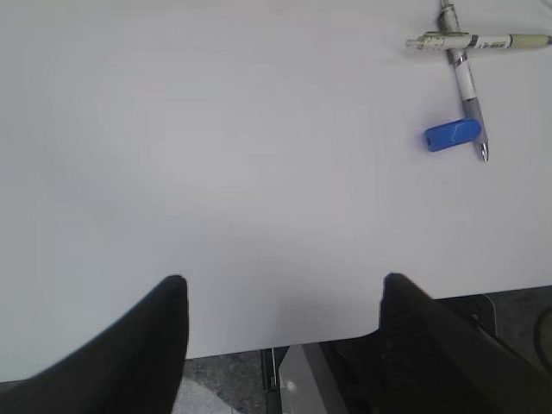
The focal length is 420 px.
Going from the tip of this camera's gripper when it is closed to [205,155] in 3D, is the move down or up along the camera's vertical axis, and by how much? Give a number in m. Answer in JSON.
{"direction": "up", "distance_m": 0.063}

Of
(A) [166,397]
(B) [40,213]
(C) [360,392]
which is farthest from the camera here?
(C) [360,392]

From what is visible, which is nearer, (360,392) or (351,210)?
(351,210)

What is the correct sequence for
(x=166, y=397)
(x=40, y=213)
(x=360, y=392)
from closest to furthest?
(x=166, y=397)
(x=40, y=213)
(x=360, y=392)

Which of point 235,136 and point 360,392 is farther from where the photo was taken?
point 360,392

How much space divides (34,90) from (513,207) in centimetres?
42.0

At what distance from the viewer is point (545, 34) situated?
0.383 metres

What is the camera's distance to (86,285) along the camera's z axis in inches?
13.83

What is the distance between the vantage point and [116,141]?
1.165 ft

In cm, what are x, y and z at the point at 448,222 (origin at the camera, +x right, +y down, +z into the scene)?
(15.0, 2.6, 37.3)

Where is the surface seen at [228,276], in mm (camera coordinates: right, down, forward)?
(-40, 71, 359)

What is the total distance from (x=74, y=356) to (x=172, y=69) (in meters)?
0.315

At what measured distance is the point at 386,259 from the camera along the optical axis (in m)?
0.369

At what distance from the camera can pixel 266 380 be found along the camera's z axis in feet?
3.623

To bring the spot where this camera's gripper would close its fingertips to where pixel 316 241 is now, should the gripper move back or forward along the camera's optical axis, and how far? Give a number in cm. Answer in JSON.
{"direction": "forward", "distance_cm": 24.4}

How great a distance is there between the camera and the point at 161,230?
1.168 feet

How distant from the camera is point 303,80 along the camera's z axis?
0.367 meters

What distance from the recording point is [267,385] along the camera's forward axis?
1.104 meters

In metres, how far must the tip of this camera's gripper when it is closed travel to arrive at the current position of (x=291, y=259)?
0.244

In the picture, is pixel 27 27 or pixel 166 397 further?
pixel 27 27

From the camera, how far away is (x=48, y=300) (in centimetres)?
34.9

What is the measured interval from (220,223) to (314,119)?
121 millimetres

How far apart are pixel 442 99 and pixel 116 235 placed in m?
0.302

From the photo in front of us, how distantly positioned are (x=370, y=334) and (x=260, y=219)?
139mm

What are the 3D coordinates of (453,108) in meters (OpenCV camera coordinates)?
(0.155, -0.074, 0.376)

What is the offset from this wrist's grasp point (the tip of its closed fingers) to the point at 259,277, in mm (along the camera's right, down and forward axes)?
(-17, 40, 240)

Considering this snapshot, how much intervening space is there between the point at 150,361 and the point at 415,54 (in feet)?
1.172
